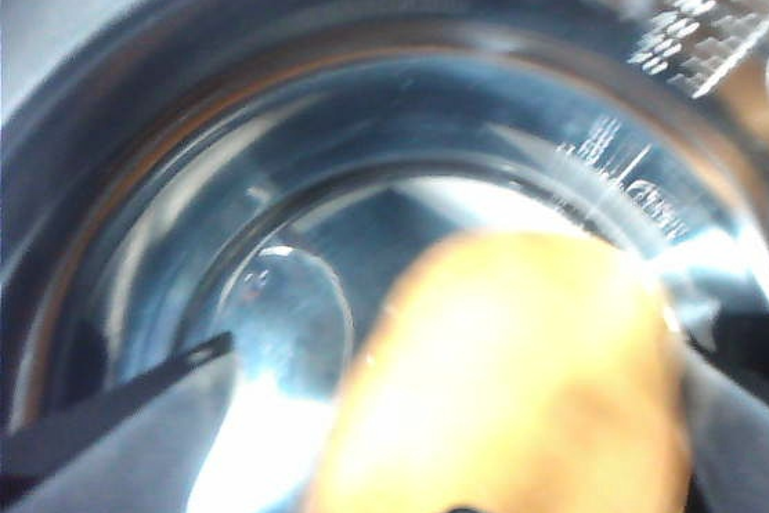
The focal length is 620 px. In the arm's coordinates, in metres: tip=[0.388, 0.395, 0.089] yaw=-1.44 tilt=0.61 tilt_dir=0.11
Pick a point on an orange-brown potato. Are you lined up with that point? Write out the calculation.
Orange-brown potato: pixel (511, 382)
Where the gripper would land if it went straight down: (452, 348)
Error right in the image ≈ 0.007 m
Error up in the image ≈ -0.007 m
Image right, in the arm's axes = (cos(yaw), sin(yaw)) = (cos(-1.44), sin(-1.44)) = (0.130, -0.991)
Image up, in the arm's axes = (-sin(yaw), cos(yaw)) = (0.991, 0.130)
Move = error right × image right + error up × image up = 0.007 × (0.130, -0.991) + (-0.007) × (0.991, 0.130) = (-0.006, -0.008) m
Target = tip + move = (0.388, 0.395) + (-0.006, -0.008) = (0.382, 0.387) m
Length of the move = √((-0.006)² + (-0.008)²) = 0.010 m
Lined up (within 0.02 m)? 0.010 < 0.02, so yes
